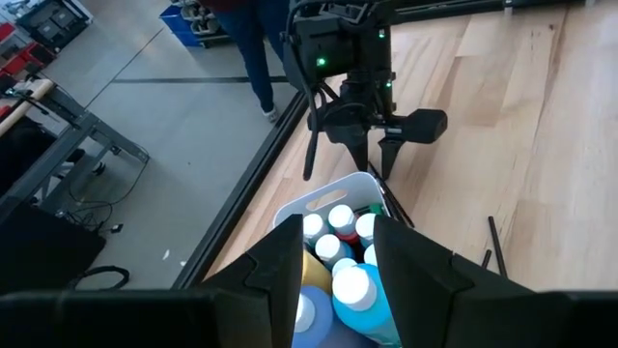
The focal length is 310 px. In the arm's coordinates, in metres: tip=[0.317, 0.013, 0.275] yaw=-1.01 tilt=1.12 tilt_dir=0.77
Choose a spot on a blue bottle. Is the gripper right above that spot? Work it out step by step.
Blue bottle: at (359, 296)
Going straight down, the gripper lands: below the picture
Error right in the picture ≈ -0.025 m
Error up in the picture ≈ 0.022 m
Picture right, in the arm's axes = (cos(yaw), sin(yaw)) = (cos(-1.01), sin(-1.01)) = (0.532, -0.847)
Picture up, in the arm's axes = (-sin(yaw), cos(yaw)) = (0.847, 0.532)
Move = error right × picture right + error up × picture up = -0.025 × (0.532, -0.847) + 0.022 × (0.847, 0.532) = (0.005, 0.033) m
Goal = tip + move = (0.317, 0.013) + (0.005, 0.033) = (0.322, 0.046) m
Length of the move = √(0.005² + 0.033²) = 0.033 m
Lined up (within 0.02 m)? 0.033 ≥ 0.02, so no
